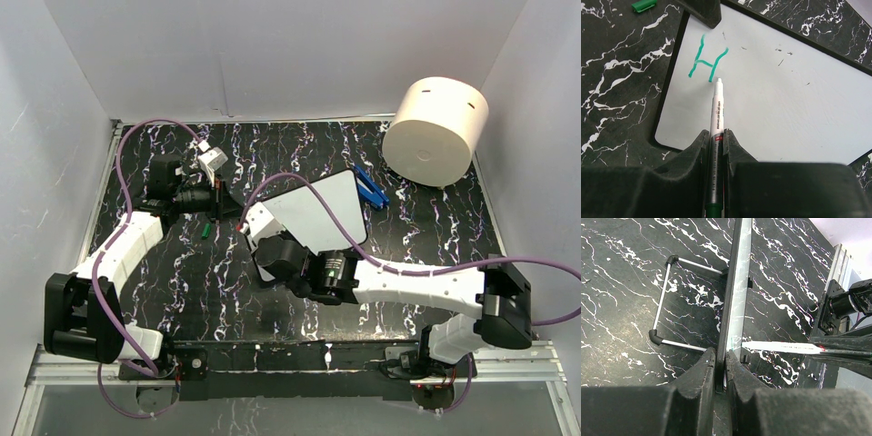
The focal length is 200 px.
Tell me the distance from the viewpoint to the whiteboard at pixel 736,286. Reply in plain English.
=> The camera is 0.153 metres from the whiteboard at pixel 736,286.
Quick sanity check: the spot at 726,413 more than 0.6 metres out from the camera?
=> No
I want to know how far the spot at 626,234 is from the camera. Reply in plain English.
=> I'd say 0.313 metres.
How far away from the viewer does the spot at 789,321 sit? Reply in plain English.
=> Around 0.461 metres.
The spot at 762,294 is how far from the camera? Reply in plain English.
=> Around 0.437 metres.
